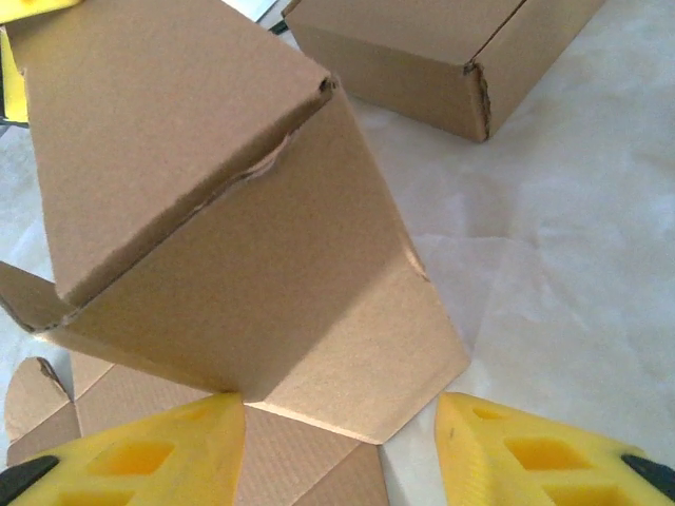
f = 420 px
Q: Compared with the spot now at the image centre, does the lid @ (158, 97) slip out of the picture earlier or later when the camera turns right?
A: Earlier
Q: Does the left side of the frame lie nearer to the lid than the right side does?
A: Yes
Q: Which side of centre would the box @ (233, 253) appear on in a copy of this photo wrongly mirrored left-to-right twice, right or left?
A: Left
